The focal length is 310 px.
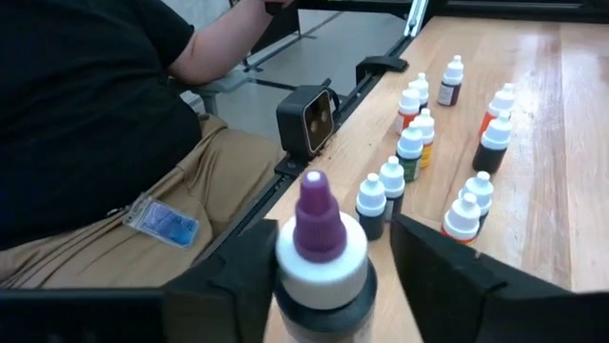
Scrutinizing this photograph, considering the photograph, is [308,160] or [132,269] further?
[132,269]

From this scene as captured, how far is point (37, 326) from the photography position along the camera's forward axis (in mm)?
35

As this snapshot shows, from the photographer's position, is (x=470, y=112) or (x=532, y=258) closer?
(x=532, y=258)

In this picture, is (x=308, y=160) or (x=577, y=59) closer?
(x=308, y=160)

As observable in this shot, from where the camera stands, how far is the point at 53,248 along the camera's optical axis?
18.80 inches

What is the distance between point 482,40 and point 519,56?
0.221 feet

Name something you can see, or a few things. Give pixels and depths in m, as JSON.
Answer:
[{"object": "black shirt", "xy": [87, 125], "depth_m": 0.474}, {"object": "dark round jar", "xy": [323, 277], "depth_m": 0.083}]

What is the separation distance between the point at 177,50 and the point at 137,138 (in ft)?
0.87

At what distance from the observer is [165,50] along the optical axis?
672mm

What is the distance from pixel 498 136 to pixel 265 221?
19.8 cm

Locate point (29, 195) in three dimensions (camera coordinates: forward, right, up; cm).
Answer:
(44.9, -40.6, -3.2)

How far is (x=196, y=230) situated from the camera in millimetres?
560

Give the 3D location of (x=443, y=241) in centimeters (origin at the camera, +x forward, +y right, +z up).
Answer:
(8.0, 3.6, -1.7)

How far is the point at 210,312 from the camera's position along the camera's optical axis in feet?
0.16

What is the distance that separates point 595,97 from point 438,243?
13.65 inches

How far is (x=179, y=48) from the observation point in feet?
2.28

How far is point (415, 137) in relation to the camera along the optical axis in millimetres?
217

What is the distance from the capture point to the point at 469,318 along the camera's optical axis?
0.205ft
